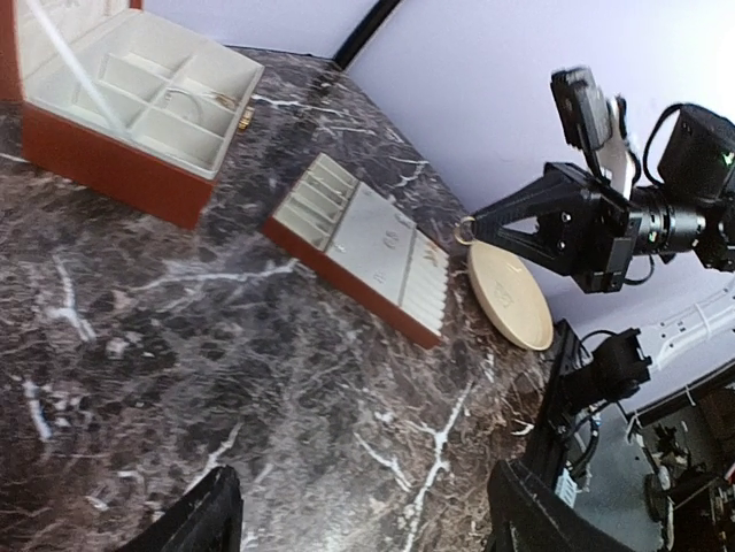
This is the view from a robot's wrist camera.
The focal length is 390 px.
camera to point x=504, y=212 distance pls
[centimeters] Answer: 25.1 cm
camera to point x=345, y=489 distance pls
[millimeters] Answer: 267 mm
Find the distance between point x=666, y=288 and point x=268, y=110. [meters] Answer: 0.750 m
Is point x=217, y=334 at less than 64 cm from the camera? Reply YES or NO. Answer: YES
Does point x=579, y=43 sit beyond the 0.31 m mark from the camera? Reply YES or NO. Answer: YES
